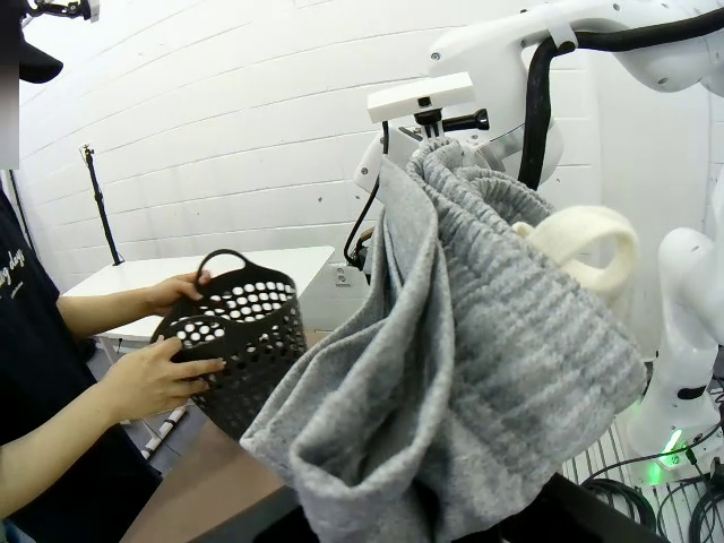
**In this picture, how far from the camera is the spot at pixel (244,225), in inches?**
75.4 in.

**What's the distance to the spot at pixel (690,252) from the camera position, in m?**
0.468 m.

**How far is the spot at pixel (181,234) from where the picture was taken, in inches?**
79.8 in.

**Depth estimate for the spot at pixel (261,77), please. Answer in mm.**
1607 mm.

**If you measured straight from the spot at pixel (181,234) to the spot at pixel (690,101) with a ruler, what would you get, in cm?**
249.8 cm.

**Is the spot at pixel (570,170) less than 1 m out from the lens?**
Nope.

